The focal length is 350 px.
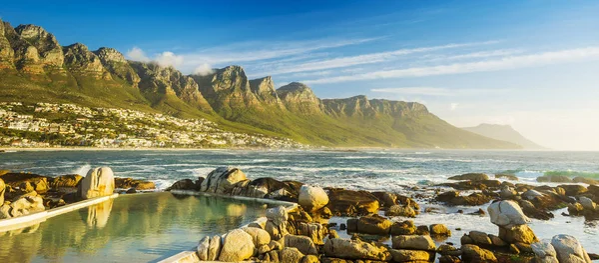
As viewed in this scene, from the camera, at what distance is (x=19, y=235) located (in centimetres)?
1622

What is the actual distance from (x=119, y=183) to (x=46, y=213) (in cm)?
1978

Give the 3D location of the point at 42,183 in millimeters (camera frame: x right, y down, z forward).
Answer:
(-25628, 5175, 34938)

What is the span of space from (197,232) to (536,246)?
15.1 m

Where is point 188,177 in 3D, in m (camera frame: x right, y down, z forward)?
(-16.60, 6.85, 52.25)

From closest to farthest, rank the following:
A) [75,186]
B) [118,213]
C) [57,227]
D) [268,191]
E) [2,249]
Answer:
[2,249]
[57,227]
[118,213]
[268,191]
[75,186]

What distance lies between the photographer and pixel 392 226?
19.8 m

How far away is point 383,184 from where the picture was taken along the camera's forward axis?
154 ft

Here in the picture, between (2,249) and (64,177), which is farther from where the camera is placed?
(64,177)

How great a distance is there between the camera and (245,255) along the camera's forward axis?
45.5 ft

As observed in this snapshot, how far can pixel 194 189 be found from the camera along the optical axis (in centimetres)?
3519

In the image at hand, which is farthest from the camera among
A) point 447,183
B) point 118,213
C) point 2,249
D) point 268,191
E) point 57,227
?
point 447,183

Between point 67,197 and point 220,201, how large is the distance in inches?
495

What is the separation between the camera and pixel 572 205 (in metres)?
27.4

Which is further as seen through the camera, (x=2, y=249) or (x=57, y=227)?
(x=57, y=227)

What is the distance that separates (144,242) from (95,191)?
16106 millimetres

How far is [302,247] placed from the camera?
14.9m

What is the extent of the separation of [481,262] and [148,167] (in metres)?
65.3

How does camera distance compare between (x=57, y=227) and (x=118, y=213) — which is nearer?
(x=57, y=227)

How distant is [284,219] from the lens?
17219mm

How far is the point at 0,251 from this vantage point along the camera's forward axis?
1359 cm

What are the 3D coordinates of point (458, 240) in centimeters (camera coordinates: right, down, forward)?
(838, 573, 1845)

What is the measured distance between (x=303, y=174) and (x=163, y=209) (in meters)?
38.1
